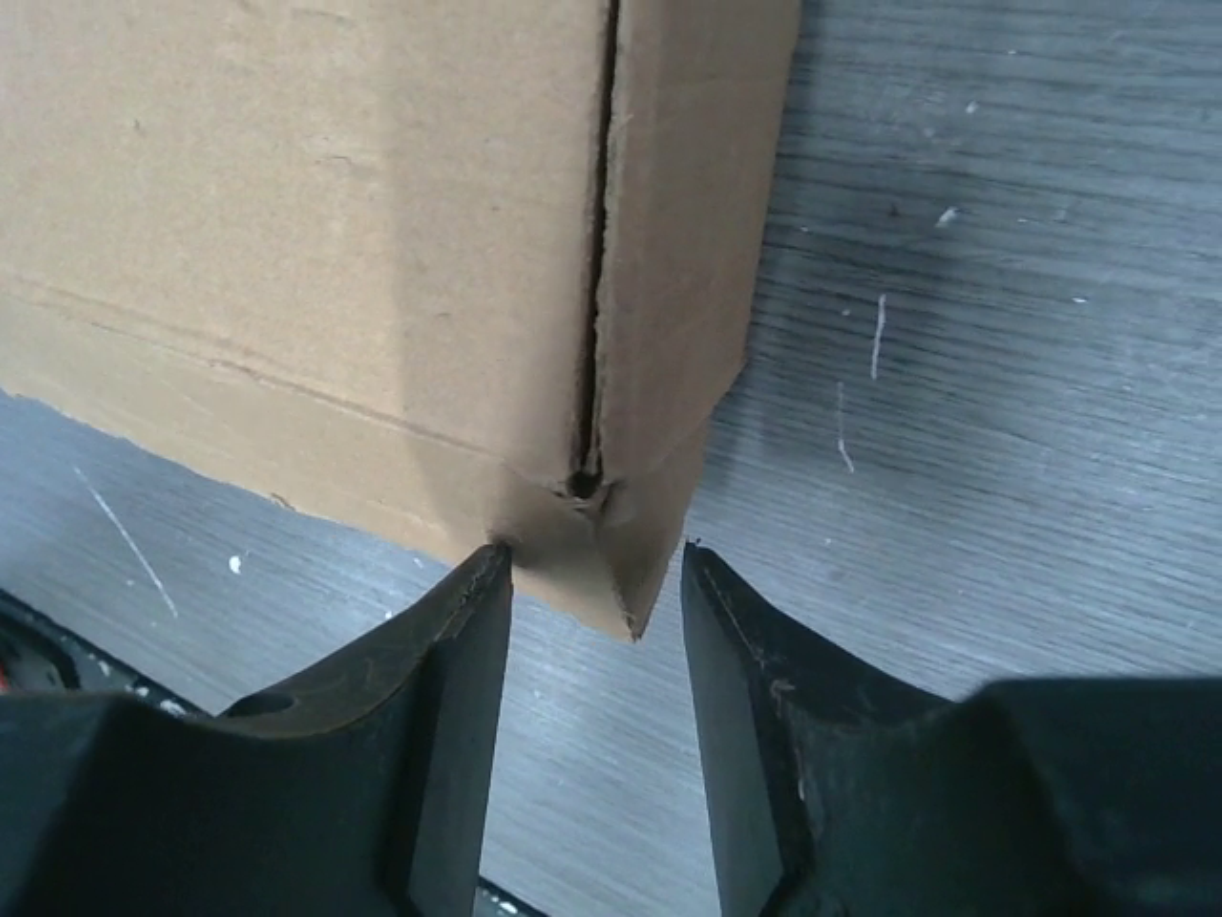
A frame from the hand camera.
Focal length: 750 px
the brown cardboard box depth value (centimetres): 11.1
